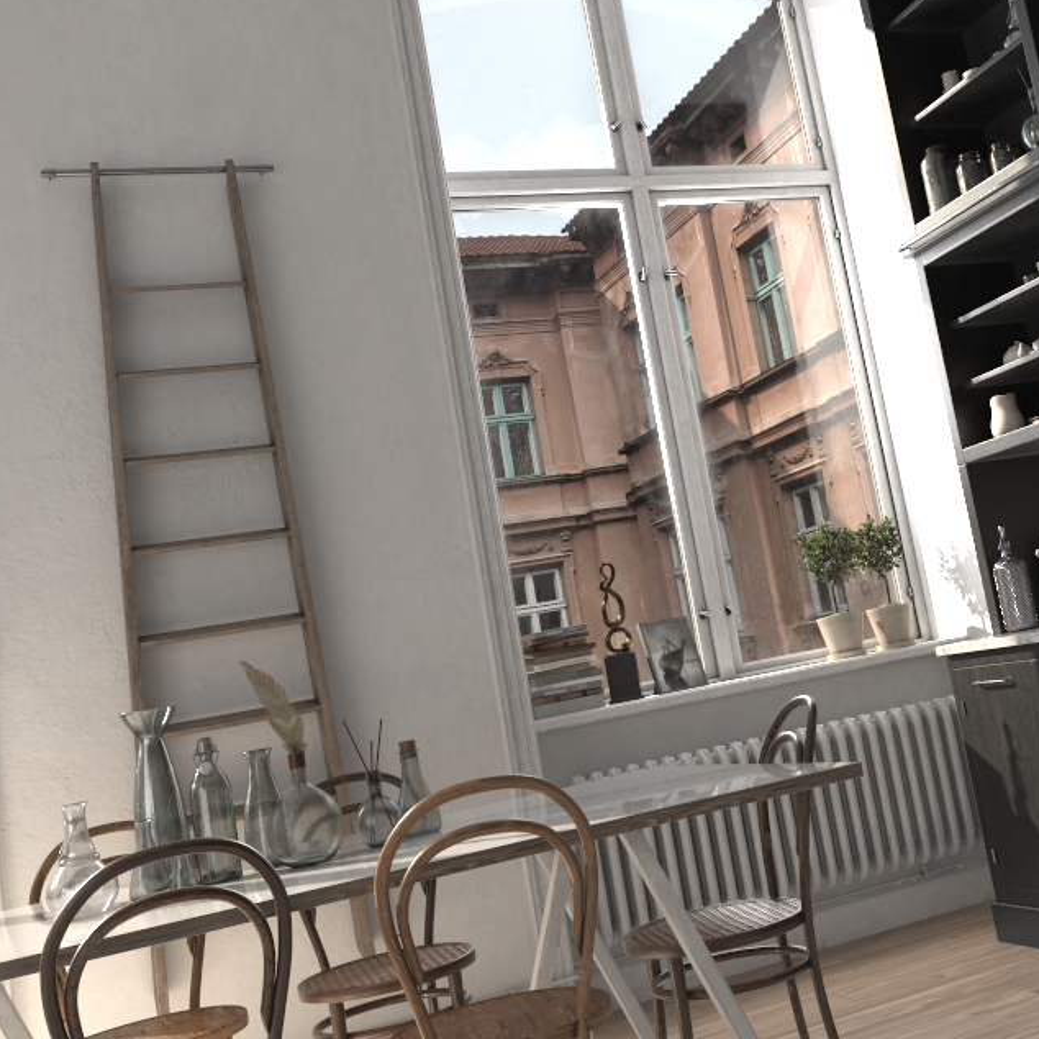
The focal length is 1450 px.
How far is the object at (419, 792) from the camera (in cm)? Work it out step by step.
Edge pixels: (400, 741), (431, 833)
True size: about 22.2 cm
Apparent size = sqrt((431 - 400)^2 + (833 - 741)^2) = 97 px
Distance from the camera = focal length * true size / apparent size = 1450 * 22.2 / 97 = 331.9 cm
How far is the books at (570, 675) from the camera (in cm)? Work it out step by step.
Edge pixels: (529, 680), (602, 676)
True size: about 25.1 cm
Apparent size = sqrt((602 - 529)^2 + (680 - 676)^2) = 73 px
Distance from the camera = focal length * true size / apparent size = 1450 * 25.1 / 73 = 498.6 cm
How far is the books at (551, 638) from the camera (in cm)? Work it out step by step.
Edge pixels: (523, 645), (589, 633)
True size: about 22.9 cm
Apparent size = sqrt((589 - 523)^2 + (645 - 633)^2) = 67 px
Distance from the camera = focal length * true size / apparent size = 1450 * 22.9 / 67 = 495.6 cm
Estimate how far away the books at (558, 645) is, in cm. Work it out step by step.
Edge pixels: (523, 649), (594, 643)
True size: about 24.4 cm
Apparent size = sqrt((594 - 523)^2 + (649 - 643)^2) = 71 px
Distance from the camera = focal length * true size / apparent size = 1450 * 24.4 / 71 = 498.3 cm
